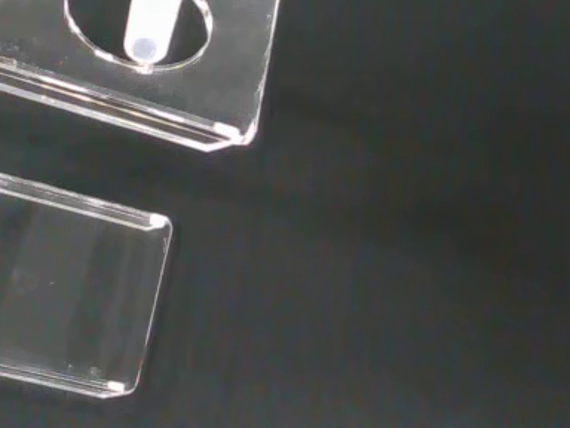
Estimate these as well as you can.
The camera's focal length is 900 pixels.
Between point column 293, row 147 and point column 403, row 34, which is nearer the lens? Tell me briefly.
The closer one is point column 293, row 147.
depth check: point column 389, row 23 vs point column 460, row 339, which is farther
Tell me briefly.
I'd go with point column 389, row 23.
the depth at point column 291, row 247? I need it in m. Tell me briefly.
0.484 metres.
